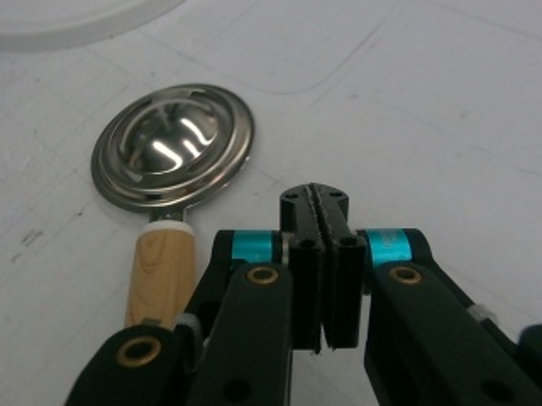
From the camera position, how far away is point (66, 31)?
0.198 metres

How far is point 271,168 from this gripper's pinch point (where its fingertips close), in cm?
4.6

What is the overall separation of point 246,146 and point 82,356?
0.099 m

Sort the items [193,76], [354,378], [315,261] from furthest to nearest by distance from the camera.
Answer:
1. [193,76]
2. [354,378]
3. [315,261]

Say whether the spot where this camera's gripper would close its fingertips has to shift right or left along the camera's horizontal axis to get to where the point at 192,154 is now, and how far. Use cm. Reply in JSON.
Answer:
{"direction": "left", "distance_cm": 4.3}

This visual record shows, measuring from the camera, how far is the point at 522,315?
117 mm

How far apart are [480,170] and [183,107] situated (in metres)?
0.129

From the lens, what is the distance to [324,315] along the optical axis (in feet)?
0.260

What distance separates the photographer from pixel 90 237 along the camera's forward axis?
147 mm

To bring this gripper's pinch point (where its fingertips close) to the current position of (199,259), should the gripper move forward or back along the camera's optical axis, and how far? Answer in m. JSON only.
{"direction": "forward", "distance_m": 0.025}

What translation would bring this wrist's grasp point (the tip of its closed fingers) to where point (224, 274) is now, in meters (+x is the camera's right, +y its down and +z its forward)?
(-0.019, 0.009, -0.034)

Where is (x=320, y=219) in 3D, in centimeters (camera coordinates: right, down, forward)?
(1.2, 0.4, 9.0)

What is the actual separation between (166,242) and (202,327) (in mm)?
67

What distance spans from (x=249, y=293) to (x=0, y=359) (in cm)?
11.7

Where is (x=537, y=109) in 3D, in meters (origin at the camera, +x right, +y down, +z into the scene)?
(0.112, -0.039, 0.153)

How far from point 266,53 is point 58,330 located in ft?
0.498

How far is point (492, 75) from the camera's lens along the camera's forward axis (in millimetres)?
163

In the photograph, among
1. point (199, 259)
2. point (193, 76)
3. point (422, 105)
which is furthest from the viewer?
point (193, 76)

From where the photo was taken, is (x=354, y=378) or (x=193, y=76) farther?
(x=193, y=76)

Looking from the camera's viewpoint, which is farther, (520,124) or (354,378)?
(520,124)

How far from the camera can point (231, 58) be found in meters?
0.186

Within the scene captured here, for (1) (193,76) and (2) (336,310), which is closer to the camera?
(2) (336,310)

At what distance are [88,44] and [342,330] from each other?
206mm

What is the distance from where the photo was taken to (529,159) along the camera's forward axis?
142 millimetres

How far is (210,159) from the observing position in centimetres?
15.4

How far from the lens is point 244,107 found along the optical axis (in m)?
0.168

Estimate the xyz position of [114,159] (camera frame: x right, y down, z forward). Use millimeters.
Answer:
(-68, -19, 160)
